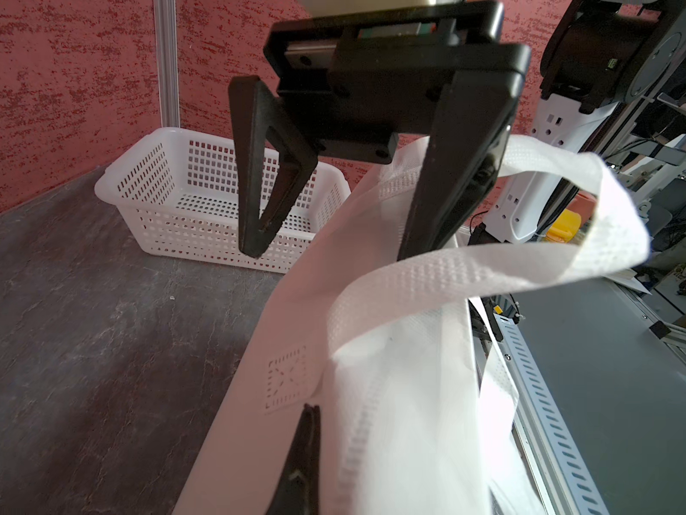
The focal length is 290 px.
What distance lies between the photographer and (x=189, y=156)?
531 millimetres

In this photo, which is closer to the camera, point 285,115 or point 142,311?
point 285,115

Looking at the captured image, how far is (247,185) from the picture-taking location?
13.5cm

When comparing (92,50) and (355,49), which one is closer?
(355,49)

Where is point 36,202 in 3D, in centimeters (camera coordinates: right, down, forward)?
(-47.8, -8.0, 41.5)

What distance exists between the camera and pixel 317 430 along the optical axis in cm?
8.1

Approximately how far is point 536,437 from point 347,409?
17.48 inches

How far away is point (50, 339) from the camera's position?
28.5 cm

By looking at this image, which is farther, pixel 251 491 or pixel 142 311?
pixel 142 311

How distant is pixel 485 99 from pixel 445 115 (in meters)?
0.012

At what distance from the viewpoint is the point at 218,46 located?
65.4 cm

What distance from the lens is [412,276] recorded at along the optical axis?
0.286ft

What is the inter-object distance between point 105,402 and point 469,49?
0.372 m

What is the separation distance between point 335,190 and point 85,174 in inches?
18.39

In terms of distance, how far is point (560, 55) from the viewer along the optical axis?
0.327 m

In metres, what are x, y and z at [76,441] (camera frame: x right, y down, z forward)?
(-0.232, 0.149, 0.235)

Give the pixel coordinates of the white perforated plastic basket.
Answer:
(164, 188)

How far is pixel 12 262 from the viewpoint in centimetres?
33.3
